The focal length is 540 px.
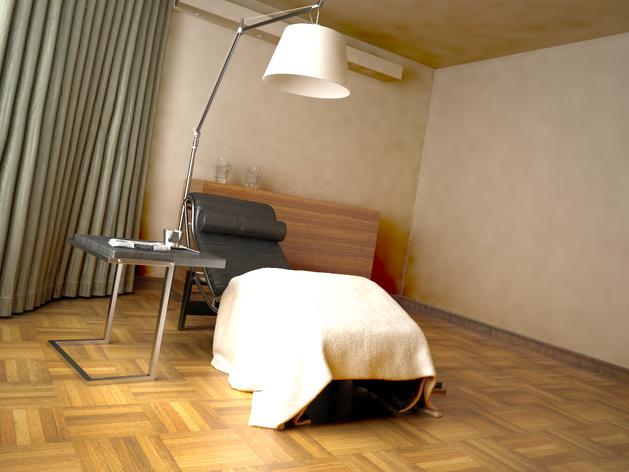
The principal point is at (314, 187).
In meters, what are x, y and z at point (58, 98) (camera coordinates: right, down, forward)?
(-1.38, -0.48, 2.94)

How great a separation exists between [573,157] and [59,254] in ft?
12.2

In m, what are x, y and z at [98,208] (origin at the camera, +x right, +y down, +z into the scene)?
(-1.40, 0.14, 3.53)

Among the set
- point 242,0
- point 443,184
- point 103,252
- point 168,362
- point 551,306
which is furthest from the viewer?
point 443,184

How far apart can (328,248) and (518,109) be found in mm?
2049

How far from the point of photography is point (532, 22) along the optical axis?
4107mm

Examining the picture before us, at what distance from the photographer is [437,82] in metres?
5.63

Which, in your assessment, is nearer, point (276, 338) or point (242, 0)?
point (276, 338)

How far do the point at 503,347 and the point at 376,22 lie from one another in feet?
9.30

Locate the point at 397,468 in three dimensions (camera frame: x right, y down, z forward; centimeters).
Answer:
(27, 93, 179)

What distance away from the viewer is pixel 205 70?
4.37 metres

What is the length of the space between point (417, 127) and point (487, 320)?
2.04m

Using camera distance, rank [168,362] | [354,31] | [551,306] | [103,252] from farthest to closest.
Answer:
[354,31] > [551,306] > [168,362] > [103,252]

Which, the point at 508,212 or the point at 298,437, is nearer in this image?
the point at 298,437

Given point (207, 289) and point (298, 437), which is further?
point (207, 289)

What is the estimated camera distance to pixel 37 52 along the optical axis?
2.74 metres

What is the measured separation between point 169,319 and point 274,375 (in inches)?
52.2

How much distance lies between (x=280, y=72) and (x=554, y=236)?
2.80 m

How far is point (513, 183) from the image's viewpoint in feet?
15.2

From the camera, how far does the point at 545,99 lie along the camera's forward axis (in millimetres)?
4513

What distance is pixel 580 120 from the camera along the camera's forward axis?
4.21 metres

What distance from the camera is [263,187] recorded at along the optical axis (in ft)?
15.4

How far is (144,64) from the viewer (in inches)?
148
